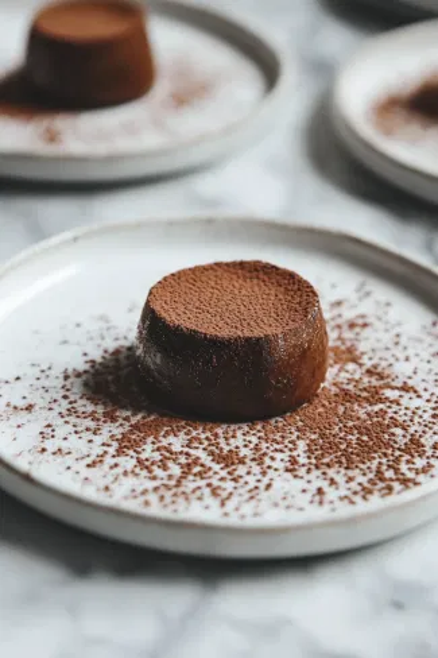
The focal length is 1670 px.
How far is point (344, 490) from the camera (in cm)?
61.6
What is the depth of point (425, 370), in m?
0.695
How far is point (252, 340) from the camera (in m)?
0.650
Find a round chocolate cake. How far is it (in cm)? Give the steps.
Pixel: (232, 341)
Edge pixels: (136, 345), (326, 337)
Size in the image = √((326 - 136)² + (345 - 337)²) = 190 px
Physical size ≈ 7.5 cm
Depth = focal length · physical size / size in the image = 1670 · 7.5 / 190 = 65.9 cm
